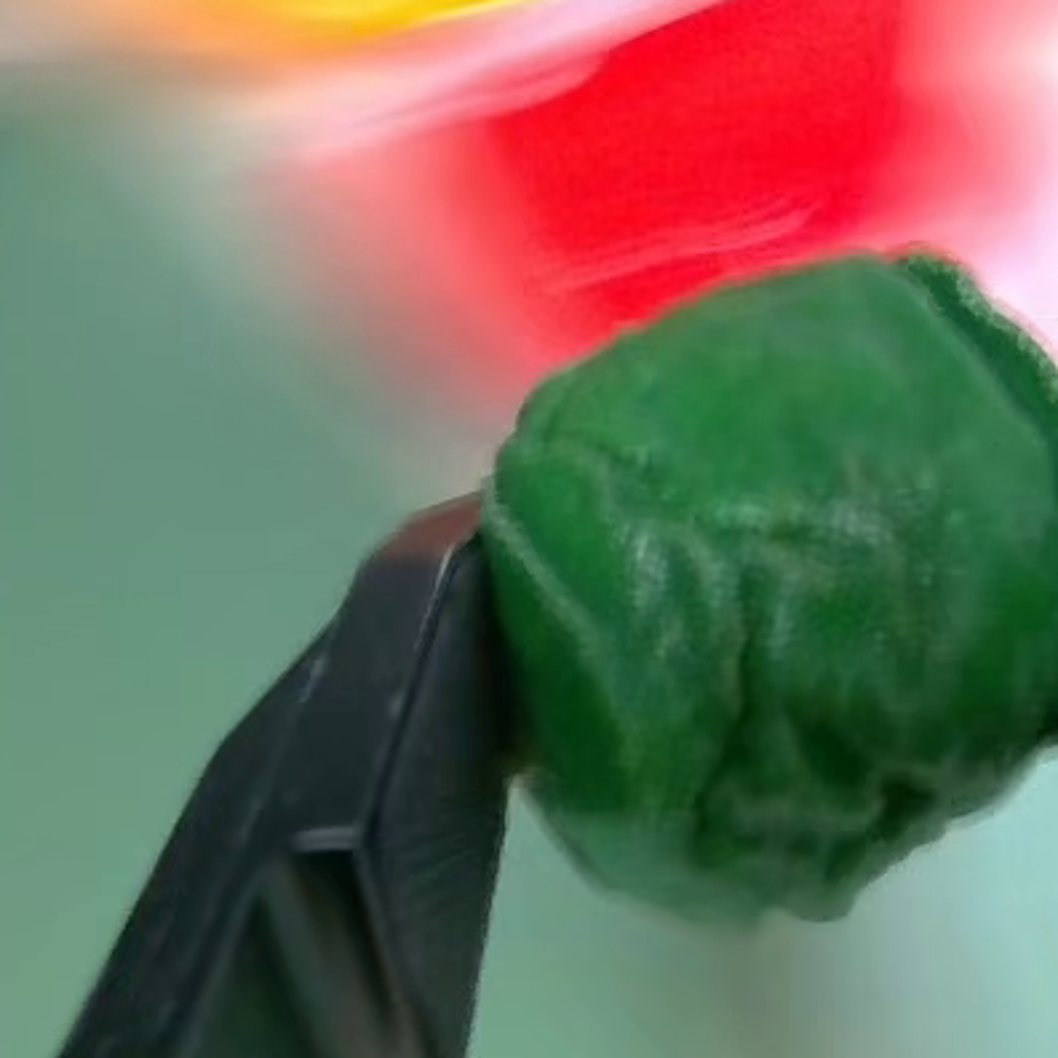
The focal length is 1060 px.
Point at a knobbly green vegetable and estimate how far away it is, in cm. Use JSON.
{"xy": [800, 567], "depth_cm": 7.4}
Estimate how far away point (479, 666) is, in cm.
7.5
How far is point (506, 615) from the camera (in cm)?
7.8
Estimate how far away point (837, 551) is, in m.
0.07
